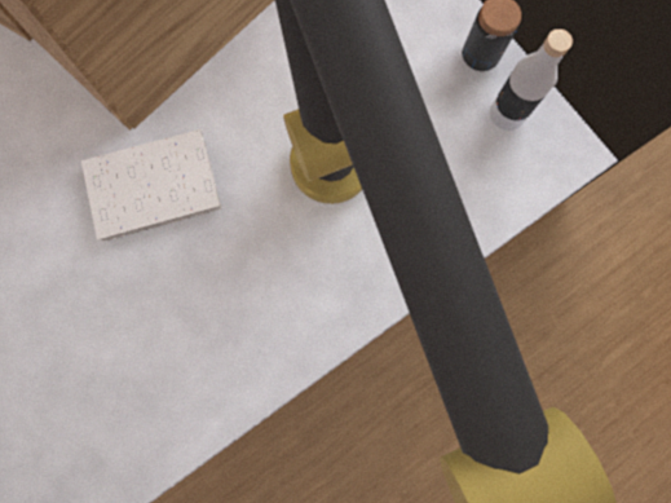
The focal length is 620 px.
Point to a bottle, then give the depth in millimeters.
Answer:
(529, 83), 841 millimeters

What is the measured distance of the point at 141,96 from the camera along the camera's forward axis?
92.4 cm

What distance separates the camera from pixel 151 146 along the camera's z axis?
950 millimetres

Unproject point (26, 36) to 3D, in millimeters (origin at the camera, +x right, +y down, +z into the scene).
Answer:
(-504, -350, 987)

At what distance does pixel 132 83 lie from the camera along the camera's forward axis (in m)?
0.880

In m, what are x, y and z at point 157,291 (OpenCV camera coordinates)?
(-0.268, 0.059, 0.934)

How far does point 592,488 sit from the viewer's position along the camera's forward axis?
48.6cm

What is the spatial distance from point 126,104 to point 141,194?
0.137 meters

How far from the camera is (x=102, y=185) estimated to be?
0.938 metres

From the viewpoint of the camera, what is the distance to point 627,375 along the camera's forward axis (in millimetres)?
1741

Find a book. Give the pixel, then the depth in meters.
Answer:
(150,185), 0.939 meters

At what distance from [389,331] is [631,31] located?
37.97 inches

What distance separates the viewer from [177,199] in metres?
0.936

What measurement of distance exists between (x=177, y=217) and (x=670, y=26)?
91.2 cm

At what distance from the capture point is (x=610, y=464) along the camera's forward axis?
1.700 meters

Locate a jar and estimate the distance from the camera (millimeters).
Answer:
(491, 32), 890 millimeters
